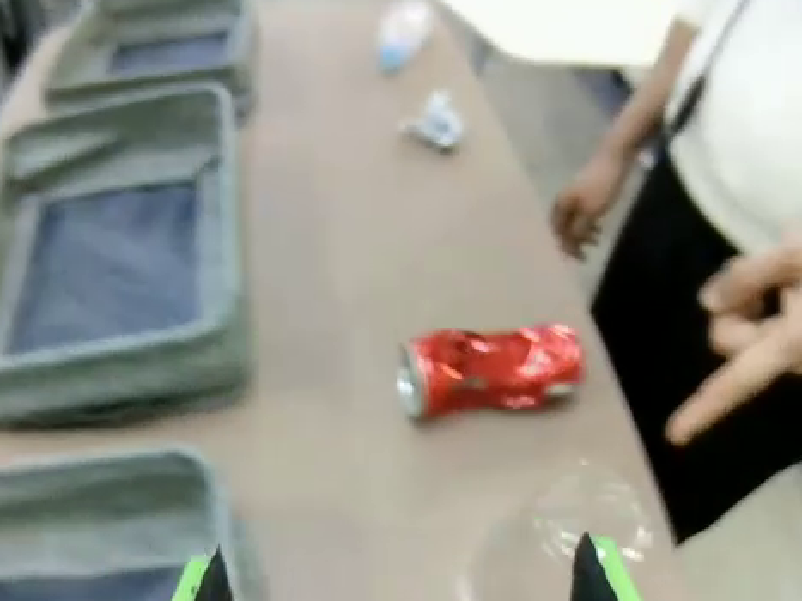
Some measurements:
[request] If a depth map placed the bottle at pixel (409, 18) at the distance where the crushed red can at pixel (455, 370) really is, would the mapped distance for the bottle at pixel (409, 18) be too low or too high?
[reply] Too low.
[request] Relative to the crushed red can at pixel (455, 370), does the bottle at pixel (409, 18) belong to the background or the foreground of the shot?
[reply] The background.
